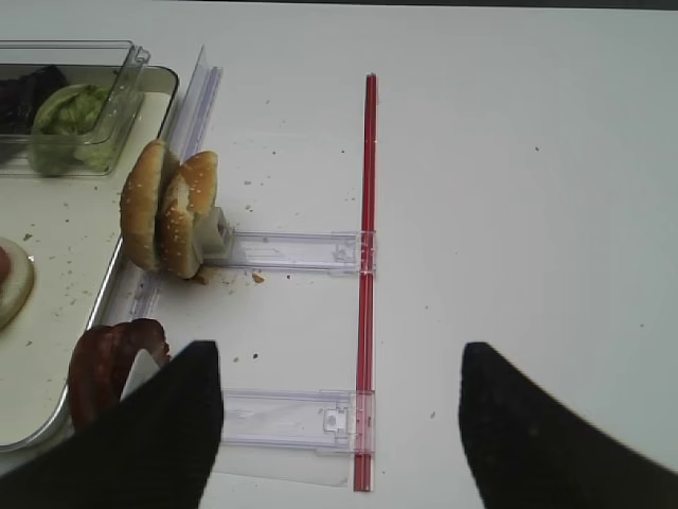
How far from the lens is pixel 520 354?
359 mm

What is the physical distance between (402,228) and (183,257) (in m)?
0.17

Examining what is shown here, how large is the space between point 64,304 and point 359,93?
0.33 m

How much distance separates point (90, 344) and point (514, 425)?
0.893 feet

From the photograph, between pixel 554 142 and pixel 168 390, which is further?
pixel 554 142

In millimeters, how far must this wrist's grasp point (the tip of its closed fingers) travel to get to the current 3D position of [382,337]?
252

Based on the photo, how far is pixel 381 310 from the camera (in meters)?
0.38

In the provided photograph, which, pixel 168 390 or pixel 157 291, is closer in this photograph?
pixel 168 390

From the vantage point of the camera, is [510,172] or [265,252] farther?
[510,172]

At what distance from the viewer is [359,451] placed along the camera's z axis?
1.051 ft

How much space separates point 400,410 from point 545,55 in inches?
16.68

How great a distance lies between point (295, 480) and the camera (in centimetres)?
31.1

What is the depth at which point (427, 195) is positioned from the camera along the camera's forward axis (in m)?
0.45

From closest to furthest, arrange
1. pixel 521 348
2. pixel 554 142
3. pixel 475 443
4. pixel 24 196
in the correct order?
pixel 475 443 < pixel 521 348 < pixel 24 196 < pixel 554 142

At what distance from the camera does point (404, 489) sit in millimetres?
309

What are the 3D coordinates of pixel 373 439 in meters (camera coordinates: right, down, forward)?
(0.020, 0.126, 0.325)

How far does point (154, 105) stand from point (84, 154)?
3.67 inches

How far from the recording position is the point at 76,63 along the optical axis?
19.55 inches

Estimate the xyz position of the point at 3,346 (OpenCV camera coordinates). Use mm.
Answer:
(-234, 75, 360)

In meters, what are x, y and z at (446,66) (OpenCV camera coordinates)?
(0.111, -0.183, 0.553)

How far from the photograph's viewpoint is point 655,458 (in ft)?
1.04

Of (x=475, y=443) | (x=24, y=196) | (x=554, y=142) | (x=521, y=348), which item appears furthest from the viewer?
(x=554, y=142)

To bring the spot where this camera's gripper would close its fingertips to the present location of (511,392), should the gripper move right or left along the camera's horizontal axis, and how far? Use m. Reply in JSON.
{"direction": "right", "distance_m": 0.030}

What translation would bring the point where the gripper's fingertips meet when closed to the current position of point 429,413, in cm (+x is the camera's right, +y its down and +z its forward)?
(5.7, 8.0, 21.6)

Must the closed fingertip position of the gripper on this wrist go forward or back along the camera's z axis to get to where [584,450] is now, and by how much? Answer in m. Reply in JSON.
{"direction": "back", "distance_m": 0.044}

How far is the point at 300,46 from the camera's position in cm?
57.6

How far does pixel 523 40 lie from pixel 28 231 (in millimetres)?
528
